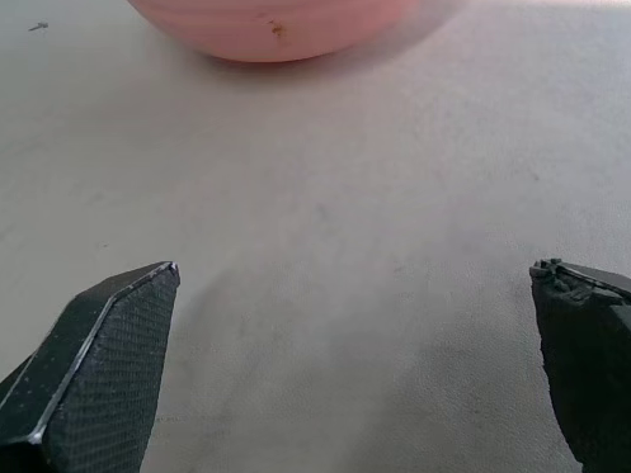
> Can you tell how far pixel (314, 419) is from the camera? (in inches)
4.0 in, roughly.
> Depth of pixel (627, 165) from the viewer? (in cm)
13.5 cm from the camera.
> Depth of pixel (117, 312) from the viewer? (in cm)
About 7.3 cm from the camera.
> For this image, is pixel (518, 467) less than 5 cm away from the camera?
no
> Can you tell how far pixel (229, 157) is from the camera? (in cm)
That's 15.2 cm.
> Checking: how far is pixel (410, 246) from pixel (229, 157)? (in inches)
Best guess: 2.5 in.
